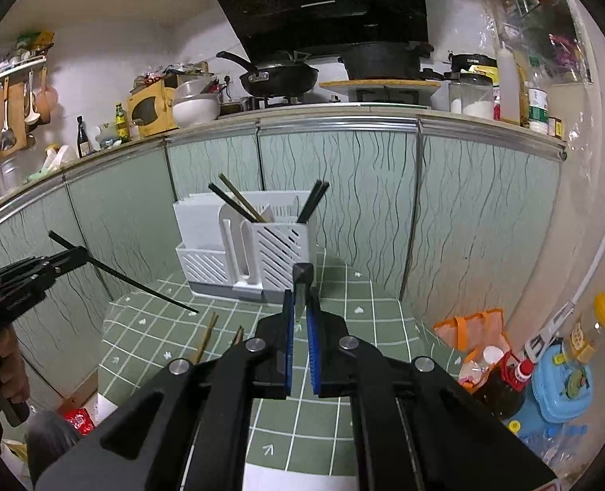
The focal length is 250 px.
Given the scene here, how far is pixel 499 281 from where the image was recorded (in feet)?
1.834

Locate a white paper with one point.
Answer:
[292,482]

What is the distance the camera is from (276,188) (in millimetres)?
732

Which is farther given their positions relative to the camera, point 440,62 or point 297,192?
point 440,62

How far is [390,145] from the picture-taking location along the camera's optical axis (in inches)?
21.32

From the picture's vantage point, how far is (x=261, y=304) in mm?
425

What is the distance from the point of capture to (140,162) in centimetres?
74.2

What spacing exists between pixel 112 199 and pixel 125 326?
1.773ft

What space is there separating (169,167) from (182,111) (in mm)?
258

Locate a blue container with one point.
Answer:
(559,386)

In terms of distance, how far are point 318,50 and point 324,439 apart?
4.421 feet

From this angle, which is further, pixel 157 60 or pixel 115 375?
pixel 157 60

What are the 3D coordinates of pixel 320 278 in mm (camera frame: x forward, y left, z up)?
(493, -37, -67)

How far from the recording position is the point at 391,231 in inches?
25.58

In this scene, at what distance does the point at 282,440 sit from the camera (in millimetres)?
220

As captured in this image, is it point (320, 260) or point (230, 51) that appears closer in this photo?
point (320, 260)

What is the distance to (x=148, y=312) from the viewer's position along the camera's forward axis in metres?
0.407

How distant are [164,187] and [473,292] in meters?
1.190

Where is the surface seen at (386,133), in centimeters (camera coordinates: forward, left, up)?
(53.1, -20.7, 27.3)

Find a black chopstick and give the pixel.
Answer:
(140, 286)
